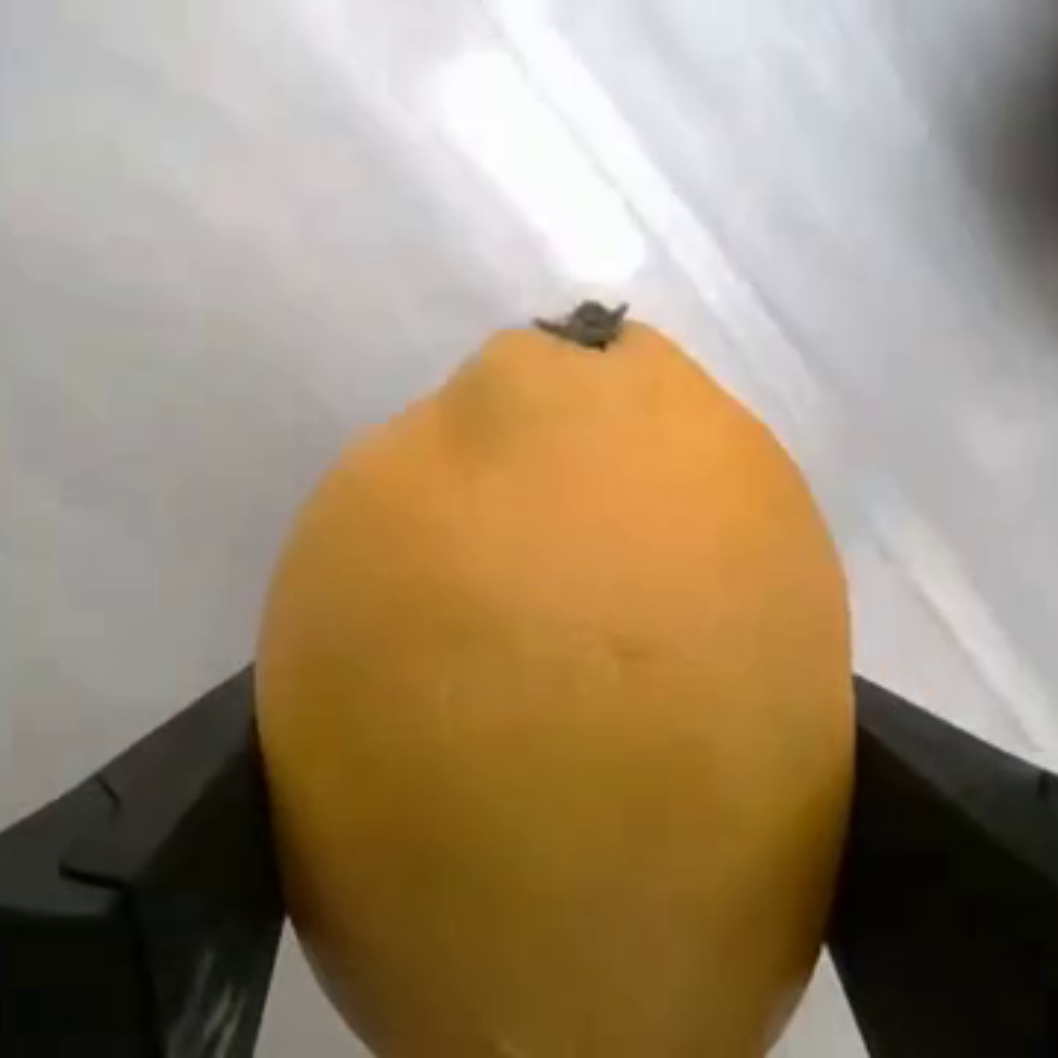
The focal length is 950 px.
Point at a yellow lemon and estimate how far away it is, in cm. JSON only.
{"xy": [559, 706], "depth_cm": 7.2}
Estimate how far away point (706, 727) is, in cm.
7.3
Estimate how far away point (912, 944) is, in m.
0.08
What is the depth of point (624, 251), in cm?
16.2
